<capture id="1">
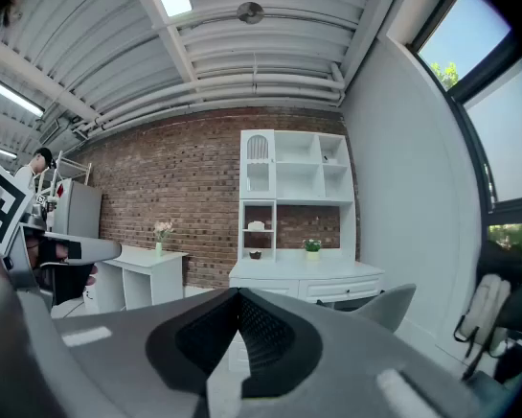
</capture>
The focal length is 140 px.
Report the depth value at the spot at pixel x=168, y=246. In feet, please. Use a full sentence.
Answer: Looking through the camera, the spot at pixel x=168, y=246 is about 4.4 ft away.
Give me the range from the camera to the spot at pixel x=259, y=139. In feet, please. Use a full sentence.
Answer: The distance from the camera to the spot at pixel x=259, y=139 is 4.0 ft.
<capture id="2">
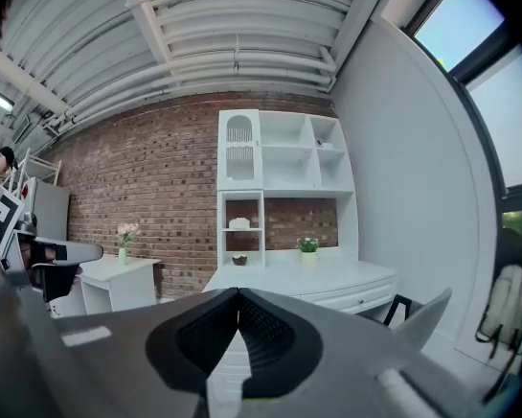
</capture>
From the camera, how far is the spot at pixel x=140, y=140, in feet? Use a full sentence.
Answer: The z-distance from the camera to the spot at pixel x=140, y=140 is 3.8 ft.
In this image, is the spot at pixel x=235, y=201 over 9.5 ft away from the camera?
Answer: No.
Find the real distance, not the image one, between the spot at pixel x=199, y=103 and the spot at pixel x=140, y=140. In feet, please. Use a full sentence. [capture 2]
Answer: Between the spot at pixel x=199, y=103 and the spot at pixel x=140, y=140, the distance is 2.5 ft.
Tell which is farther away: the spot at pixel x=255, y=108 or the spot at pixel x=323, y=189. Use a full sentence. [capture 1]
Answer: Of the spot at pixel x=255, y=108 and the spot at pixel x=323, y=189, the camera is farther from the spot at pixel x=255, y=108.
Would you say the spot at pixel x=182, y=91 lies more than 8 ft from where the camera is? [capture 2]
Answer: No.
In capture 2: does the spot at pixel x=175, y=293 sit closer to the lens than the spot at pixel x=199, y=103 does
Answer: Yes.
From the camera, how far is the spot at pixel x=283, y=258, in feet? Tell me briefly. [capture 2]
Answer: The spot at pixel x=283, y=258 sits 3.6 ft from the camera.
